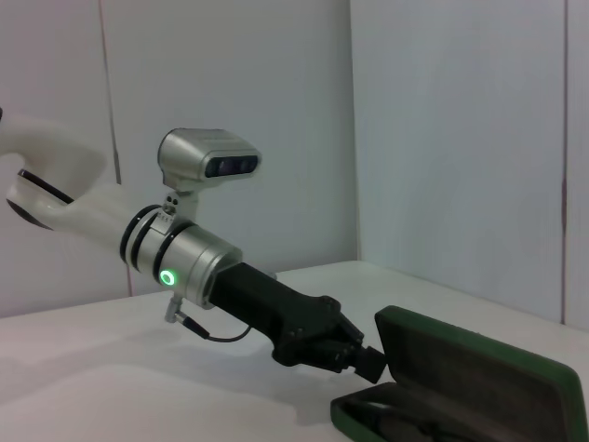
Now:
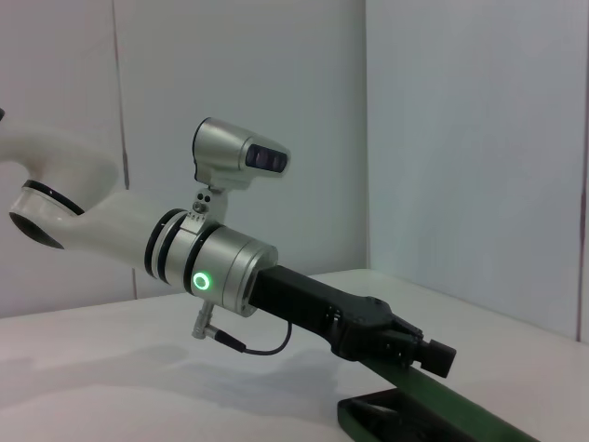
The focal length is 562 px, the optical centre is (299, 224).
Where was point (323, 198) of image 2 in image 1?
[312, 192]
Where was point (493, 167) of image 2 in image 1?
[477, 159]
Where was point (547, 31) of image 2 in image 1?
[526, 24]
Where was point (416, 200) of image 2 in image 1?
[403, 192]
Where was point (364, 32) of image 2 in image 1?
[349, 27]
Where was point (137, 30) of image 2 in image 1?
[124, 30]
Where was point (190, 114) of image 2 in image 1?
[179, 112]
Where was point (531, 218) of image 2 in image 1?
[514, 207]
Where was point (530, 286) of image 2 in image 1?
[515, 272]
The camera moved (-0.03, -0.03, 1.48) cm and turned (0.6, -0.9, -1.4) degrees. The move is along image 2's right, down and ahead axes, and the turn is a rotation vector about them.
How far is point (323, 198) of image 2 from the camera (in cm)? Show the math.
In image 1: (312, 192)
Lens distortion: small
Corrected for the turn = (312, 192) rotated by (-0.6, 0.9, 1.4) degrees = (322, 198)
Shift in x = 322 − 323 = -1 px, too small to triangulate
Depth ≈ 94.5 cm
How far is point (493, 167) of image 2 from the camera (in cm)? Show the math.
In image 1: (477, 159)
Lens distortion: small
Corrected for the turn = (477, 159) rotated by (-0.6, 0.9, 1.4) degrees = (488, 169)
Shift in x = 488 − 493 = -5 px, too small to triangulate
Depth ≈ 65.5 cm
